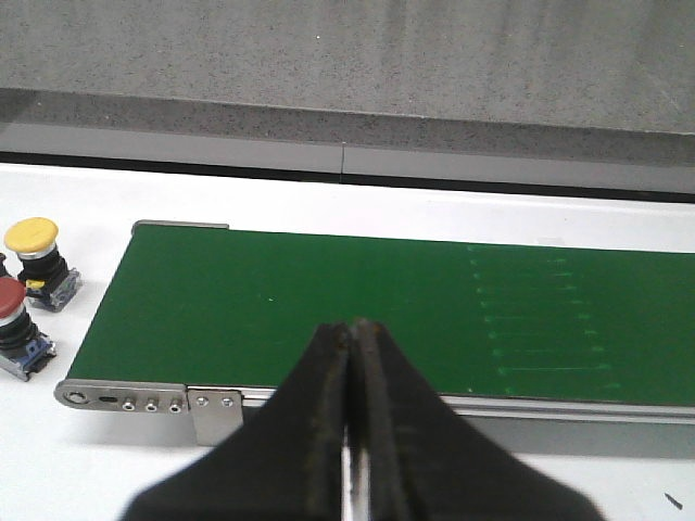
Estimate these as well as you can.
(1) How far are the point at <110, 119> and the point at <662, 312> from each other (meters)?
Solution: About 0.552 meters
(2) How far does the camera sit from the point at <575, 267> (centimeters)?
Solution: About 44.1 centimeters
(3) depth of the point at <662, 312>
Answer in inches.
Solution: About 16.2 inches
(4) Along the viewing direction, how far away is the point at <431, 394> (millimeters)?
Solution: About 84 millimeters
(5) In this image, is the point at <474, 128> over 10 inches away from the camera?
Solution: Yes
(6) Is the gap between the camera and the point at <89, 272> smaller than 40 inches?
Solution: Yes
